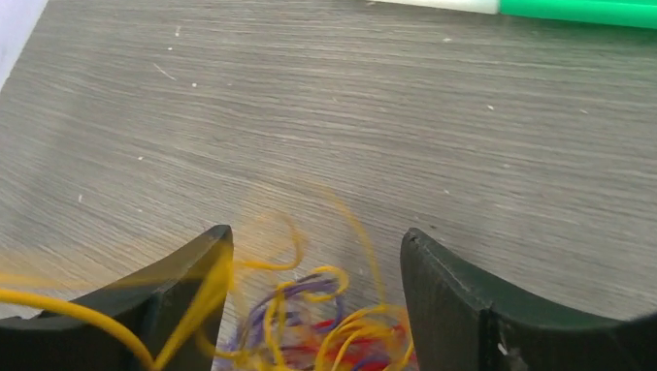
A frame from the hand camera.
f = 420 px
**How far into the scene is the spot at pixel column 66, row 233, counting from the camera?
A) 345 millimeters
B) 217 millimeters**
A

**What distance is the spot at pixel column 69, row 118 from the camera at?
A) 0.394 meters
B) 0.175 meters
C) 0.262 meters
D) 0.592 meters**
A

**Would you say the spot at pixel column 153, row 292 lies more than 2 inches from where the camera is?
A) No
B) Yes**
B

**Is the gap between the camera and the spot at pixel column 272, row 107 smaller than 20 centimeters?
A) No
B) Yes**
A

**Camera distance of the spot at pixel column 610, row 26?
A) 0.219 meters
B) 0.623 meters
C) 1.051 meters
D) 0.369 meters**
A

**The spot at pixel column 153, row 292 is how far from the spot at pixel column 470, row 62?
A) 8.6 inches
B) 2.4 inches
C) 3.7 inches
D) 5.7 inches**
A

